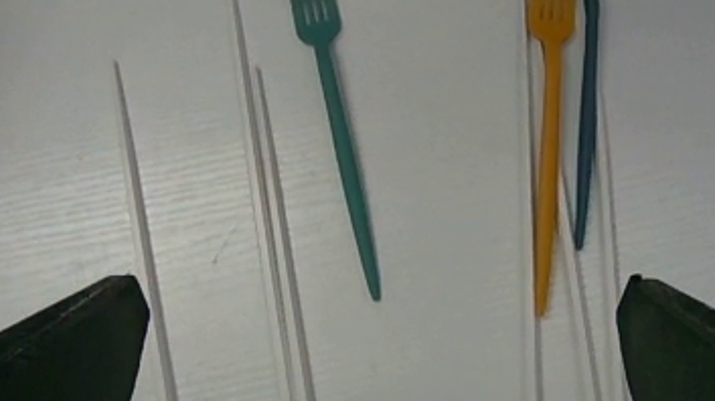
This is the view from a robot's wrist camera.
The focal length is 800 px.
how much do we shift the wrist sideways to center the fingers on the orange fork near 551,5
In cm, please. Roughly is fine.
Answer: 8 cm to the right
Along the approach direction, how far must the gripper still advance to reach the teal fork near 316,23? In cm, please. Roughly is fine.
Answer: 24 cm
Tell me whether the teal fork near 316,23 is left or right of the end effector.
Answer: left
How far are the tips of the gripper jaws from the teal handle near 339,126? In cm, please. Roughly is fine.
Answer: 25 cm
